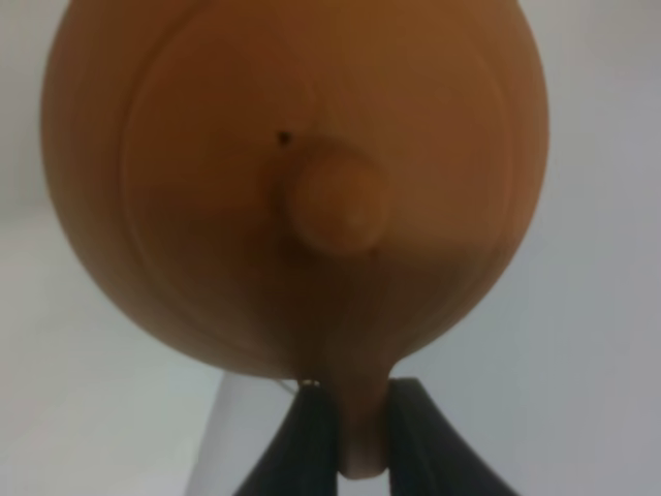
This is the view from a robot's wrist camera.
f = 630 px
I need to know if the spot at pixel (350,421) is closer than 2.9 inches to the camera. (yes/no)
no

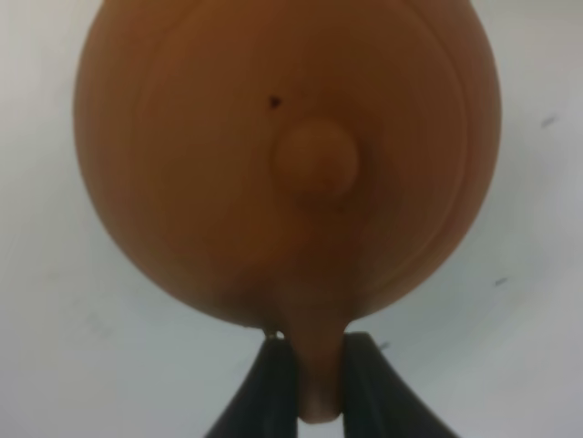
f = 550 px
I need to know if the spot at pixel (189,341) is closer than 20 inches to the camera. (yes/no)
yes

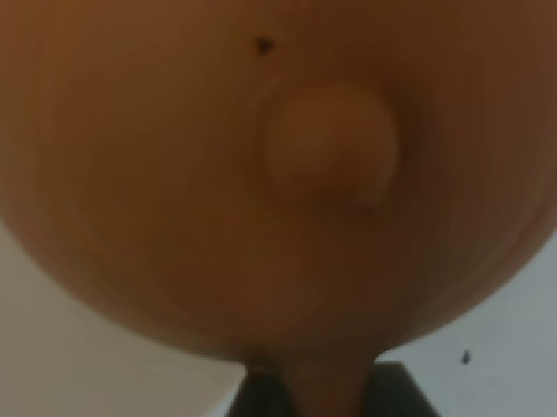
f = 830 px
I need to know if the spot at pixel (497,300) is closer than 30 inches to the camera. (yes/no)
yes

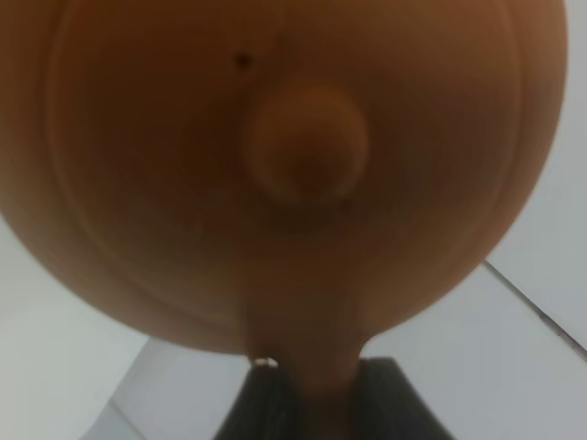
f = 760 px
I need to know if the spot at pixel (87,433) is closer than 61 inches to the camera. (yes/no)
yes

